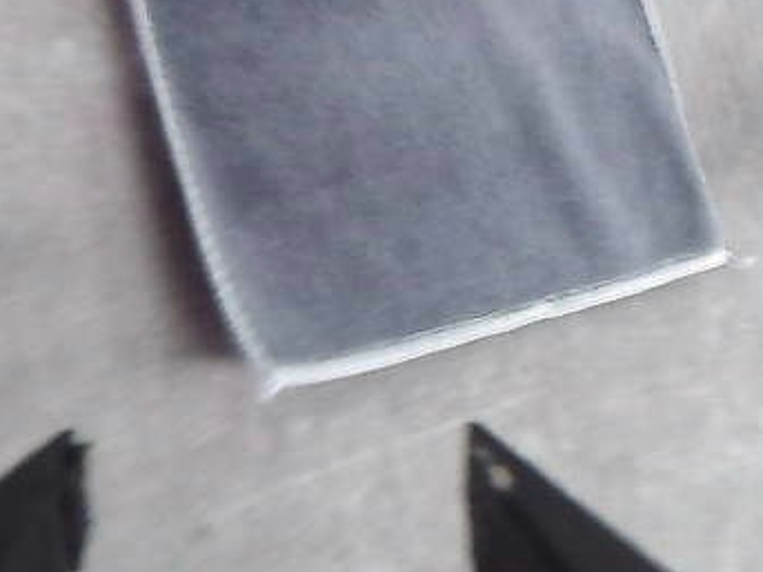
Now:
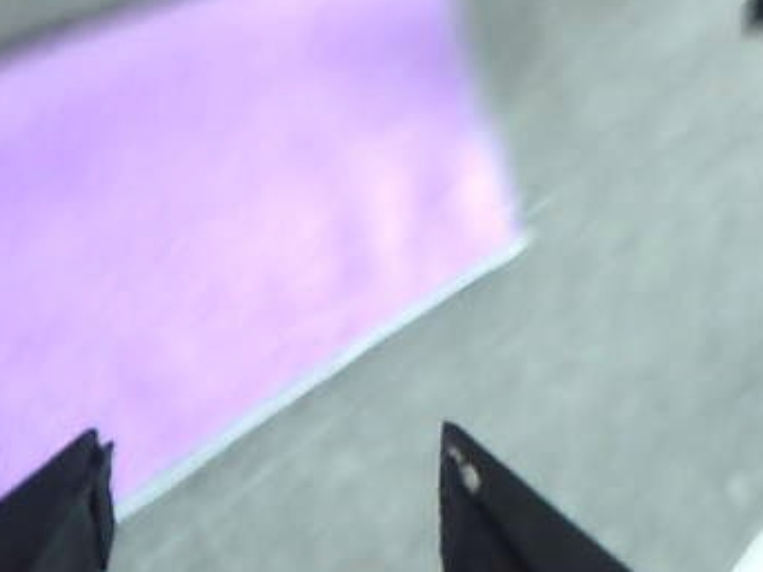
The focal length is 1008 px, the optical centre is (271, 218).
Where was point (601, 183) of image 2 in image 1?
out of view
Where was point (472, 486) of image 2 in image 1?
on the gripper
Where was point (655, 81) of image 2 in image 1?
out of view
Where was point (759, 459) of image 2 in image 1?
out of view
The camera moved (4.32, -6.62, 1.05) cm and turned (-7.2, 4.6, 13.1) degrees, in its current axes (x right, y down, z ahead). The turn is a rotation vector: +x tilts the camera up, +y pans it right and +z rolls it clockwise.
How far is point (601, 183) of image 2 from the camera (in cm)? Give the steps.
Same point in image 1: out of view, so can't triangulate
Estimated depth ≈ 42.6 cm
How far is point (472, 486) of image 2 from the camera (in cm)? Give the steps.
Same point in image 1: it moves with the camera, so can't triangulate
Estimated depth ≈ 11.0 cm
